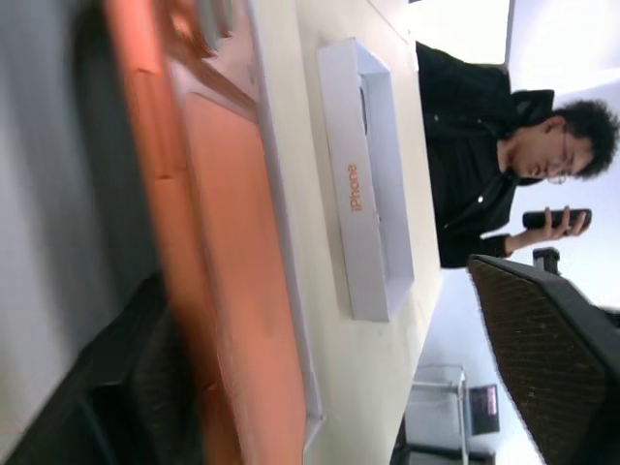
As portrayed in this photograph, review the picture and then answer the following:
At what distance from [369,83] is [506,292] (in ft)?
0.952

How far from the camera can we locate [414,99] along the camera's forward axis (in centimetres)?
62.0

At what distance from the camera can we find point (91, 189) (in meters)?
0.078

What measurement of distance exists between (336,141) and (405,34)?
0.430 m

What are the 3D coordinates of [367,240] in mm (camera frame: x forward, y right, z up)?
(262, 39, -5)

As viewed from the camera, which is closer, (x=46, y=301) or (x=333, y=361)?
(x=46, y=301)

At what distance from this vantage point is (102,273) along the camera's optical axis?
7.9 cm

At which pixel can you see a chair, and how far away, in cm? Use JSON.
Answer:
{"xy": [553, 358], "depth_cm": 6.6}

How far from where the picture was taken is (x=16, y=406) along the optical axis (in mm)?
67

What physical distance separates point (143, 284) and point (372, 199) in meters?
0.202

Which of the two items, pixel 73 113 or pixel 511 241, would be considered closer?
pixel 73 113

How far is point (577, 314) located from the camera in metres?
0.063

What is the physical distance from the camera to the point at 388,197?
34.4cm

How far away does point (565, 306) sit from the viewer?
65 mm

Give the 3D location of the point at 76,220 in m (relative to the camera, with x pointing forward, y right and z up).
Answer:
(0.075, -0.046, 0.003)

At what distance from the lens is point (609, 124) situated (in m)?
0.937

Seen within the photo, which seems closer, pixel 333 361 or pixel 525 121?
pixel 333 361

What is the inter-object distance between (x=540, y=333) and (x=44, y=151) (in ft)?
0.322
